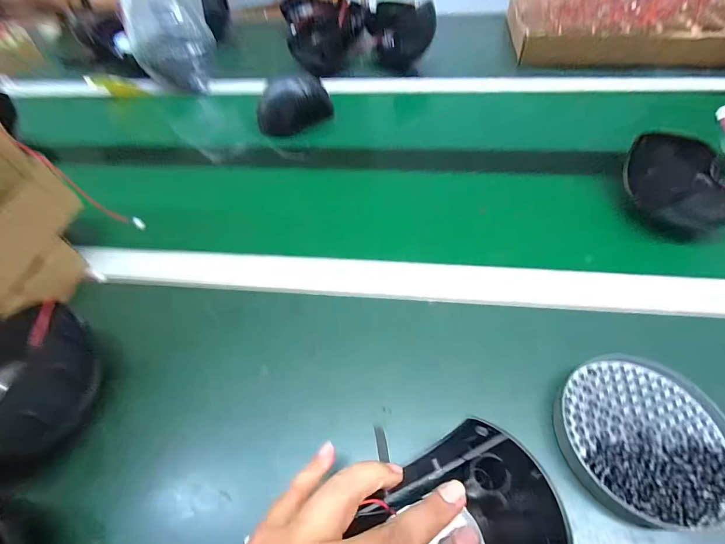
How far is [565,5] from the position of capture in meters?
0.716

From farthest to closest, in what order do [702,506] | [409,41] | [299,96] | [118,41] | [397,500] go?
[118,41] > [409,41] > [299,96] > [702,506] > [397,500]

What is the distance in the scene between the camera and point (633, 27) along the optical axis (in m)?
0.606

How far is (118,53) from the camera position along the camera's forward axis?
0.705m

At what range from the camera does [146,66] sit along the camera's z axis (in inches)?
25.46

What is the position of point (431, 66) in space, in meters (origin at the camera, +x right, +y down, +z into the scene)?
(0.200, -0.594, 1.014)

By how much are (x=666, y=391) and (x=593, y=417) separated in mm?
67

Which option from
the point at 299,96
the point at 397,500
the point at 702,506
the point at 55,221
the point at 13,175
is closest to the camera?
the point at 397,500

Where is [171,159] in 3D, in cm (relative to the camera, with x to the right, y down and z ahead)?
(-45.3, -26.6, 83.3)

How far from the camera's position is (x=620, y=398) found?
27.5 centimetres

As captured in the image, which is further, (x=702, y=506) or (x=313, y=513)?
(x=702, y=506)

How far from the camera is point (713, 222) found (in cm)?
34.4

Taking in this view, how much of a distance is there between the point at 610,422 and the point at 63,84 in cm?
90.2

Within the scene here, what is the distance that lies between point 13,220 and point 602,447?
1.705ft

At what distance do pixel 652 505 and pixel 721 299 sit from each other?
24.2cm

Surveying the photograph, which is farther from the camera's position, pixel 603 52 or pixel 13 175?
pixel 603 52

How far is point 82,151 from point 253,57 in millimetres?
457

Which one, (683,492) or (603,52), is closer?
(683,492)

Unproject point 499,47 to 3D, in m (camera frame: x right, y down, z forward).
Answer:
(0.370, -0.606, 0.949)

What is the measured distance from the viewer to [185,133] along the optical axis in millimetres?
776

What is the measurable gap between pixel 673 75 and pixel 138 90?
3.164 ft

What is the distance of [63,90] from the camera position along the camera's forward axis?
609 millimetres

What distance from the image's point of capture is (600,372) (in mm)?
288
